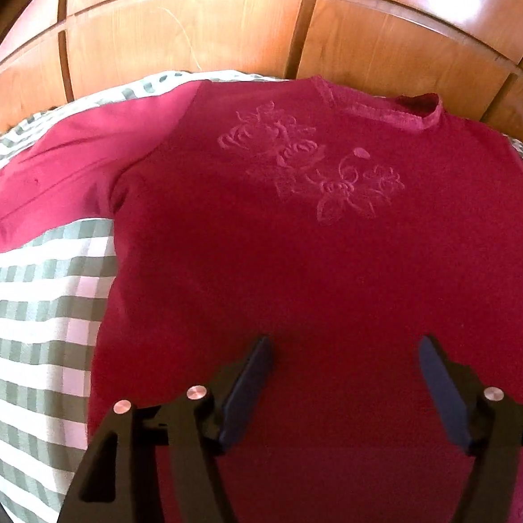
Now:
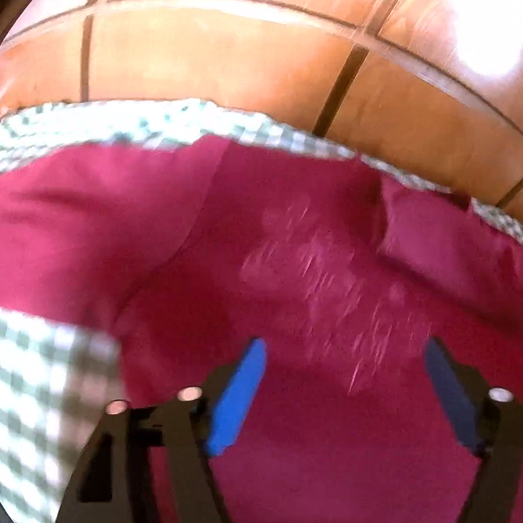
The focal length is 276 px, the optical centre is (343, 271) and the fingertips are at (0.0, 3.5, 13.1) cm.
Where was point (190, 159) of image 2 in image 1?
[169, 99]
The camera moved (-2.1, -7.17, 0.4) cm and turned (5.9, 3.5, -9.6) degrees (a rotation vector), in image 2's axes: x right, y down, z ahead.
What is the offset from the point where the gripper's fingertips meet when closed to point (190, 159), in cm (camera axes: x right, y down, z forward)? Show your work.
Match in image 1: (169, 99)
Lens distortion: too large to triangulate
Estimated depth ≈ 17.0 cm
Right of the camera ≈ -11.4 cm
Down from the camera ≈ -8.4 cm
From the fingertips = (right, down, depth) - fingertips = (-11.4, -8.4, 17.0) - (0.0, 3.5, 13.1) = (-11.4, -11.9, 3.9) cm
Between the fingers? no
